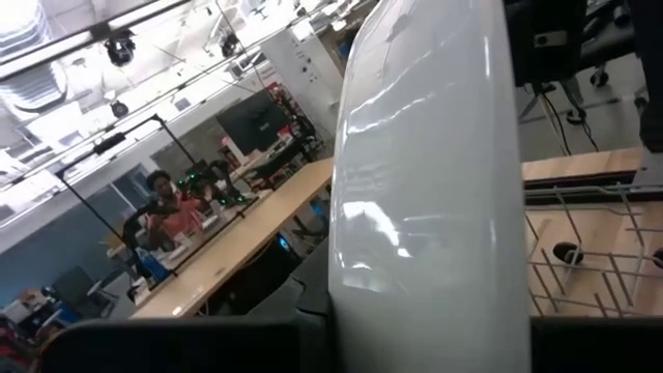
Quick check: how far is the spot at 318,166 from the white plate at 425,176? Measure in metres.
=> Best guess: 2.56 metres.
Quick check: how far is the spot at 8,182 from the spot at 101,66? Measure in metres.
=> Best guess: 1.58 metres.
Quick check: how far is the spot at 258,284 from the spot at 41,167? Measure in metres.
=> Best guess: 3.06 metres.
Quick check: how far is the spot at 274,194 from the spot at 25,294? Measure in metres.
=> Best guess: 3.32 metres.
